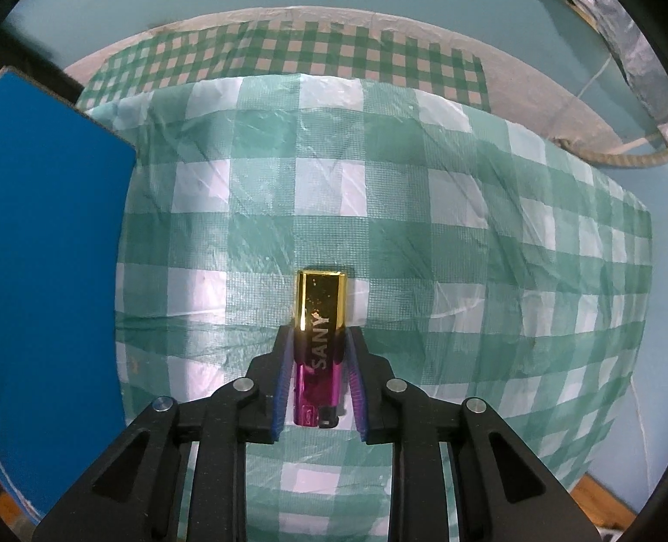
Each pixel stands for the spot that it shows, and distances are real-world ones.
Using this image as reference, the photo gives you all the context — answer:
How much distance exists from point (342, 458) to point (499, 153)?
20.4cm

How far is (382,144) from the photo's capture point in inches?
4.94

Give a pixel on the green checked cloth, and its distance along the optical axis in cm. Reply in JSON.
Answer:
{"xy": [416, 213], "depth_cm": 12.8}

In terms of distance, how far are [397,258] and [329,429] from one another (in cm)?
9.9

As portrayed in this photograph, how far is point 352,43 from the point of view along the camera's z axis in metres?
0.442

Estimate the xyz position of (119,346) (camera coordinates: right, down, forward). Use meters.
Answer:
(-0.131, 0.048, 0.121)

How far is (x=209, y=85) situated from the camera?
0.390 feet

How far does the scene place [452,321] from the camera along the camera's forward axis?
12.9 cm

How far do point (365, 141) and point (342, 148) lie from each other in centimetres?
1.3

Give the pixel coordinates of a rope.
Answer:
(624, 157)

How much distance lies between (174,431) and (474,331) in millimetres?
143

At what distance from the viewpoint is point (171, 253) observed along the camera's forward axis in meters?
0.122

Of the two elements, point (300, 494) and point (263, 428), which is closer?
point (263, 428)

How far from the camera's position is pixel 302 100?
0.123 meters

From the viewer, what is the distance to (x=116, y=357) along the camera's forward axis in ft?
0.394

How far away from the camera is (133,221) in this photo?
0.120 meters

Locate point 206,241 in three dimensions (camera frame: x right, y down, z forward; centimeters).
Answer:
(-6.4, -1.5, 12.3)

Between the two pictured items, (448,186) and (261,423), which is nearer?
(261,423)

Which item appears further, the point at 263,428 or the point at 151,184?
the point at 151,184
